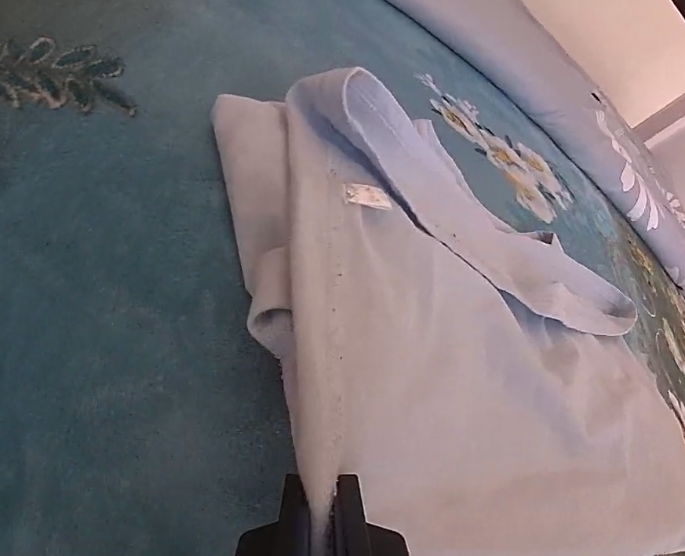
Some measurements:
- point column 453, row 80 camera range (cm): 50
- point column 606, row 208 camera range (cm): 64
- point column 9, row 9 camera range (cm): 19
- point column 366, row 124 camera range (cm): 21
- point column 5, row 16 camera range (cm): 19
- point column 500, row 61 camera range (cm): 57
